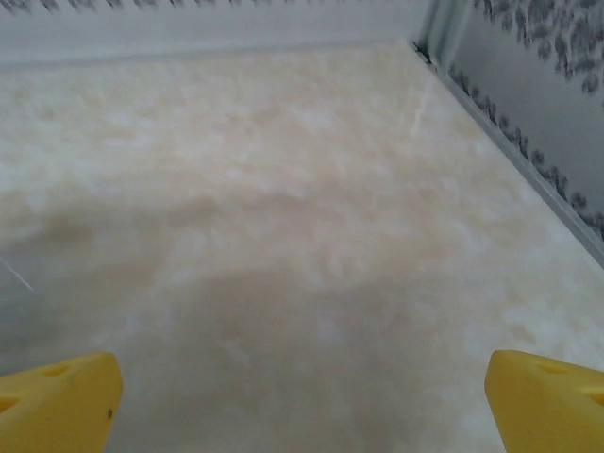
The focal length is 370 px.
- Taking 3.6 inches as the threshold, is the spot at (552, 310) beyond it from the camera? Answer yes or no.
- Yes.
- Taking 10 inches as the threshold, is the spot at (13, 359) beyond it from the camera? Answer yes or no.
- No.
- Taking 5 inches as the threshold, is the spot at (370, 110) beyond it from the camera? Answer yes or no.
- Yes.
